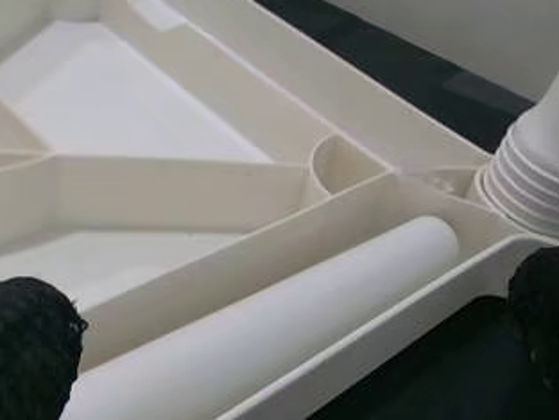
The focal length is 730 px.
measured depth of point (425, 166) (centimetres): 34.4
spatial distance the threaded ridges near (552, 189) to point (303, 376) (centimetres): 13.8
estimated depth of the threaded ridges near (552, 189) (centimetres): 29.6
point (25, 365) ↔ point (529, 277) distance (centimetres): 6.7
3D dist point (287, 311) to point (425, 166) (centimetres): 14.1
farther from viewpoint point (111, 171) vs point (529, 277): point (111, 171)
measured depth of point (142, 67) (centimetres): 39.4
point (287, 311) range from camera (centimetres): 23.1
